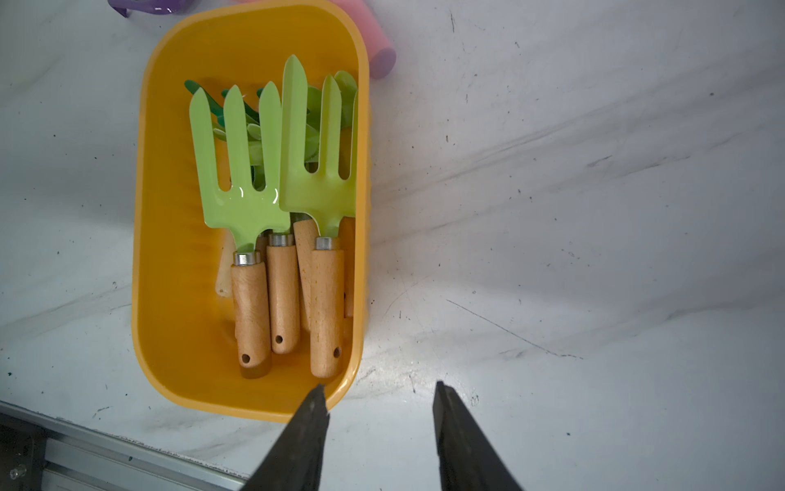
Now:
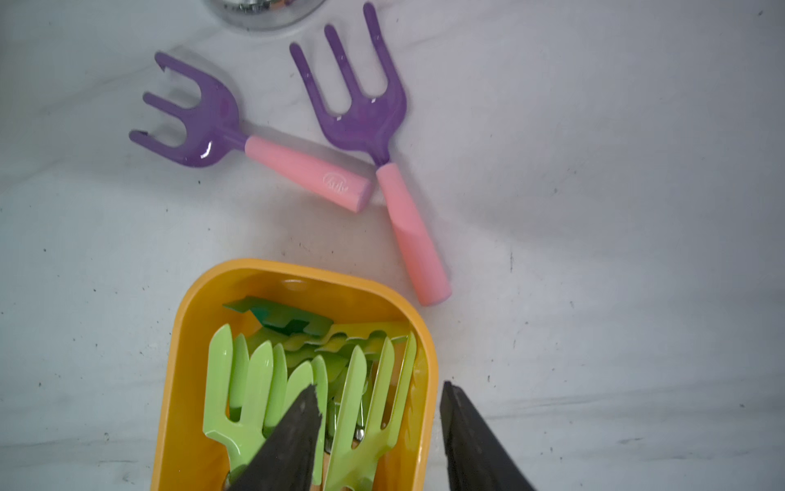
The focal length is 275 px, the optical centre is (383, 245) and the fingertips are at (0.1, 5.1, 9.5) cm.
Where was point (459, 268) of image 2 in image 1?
[404, 41]
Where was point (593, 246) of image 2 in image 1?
out of view
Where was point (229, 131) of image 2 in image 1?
out of view
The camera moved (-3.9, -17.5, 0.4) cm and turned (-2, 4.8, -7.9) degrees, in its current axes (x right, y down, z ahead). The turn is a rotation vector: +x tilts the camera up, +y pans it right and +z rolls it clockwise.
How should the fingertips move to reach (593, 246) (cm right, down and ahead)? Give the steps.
In image 1: out of view, so can't triangulate
Estimated depth ~ 20.5 cm
Right of the camera = (x - centre x) * depth / focal length = (593 - 383) * 20.5 / 275 = 15.7 cm
Down from the camera = (y - centre y) * depth / focal length = (246 - 245) * 20.5 / 275 = 0.1 cm
From the fingertips = (right, down, depth) - fingertips = (15.7, 0.1, 20.5) - (0.1, 5.1, 9.5) = (15.6, -5.0, 11.0) cm
Between the fingers? no
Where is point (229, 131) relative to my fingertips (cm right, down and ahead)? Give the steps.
In image 1: out of view, so can't triangulate
Estimated depth ~ 21.7 cm
Right of the camera ~ -12.1 cm
Down from the camera ~ -8.4 cm
From the fingertips = (right, down, depth) - fingertips = (-12.1, -8.4, 21.7) - (0.1, 5.1, 9.5) = (-12.2, -13.5, 12.2) cm
Between the fingers? no
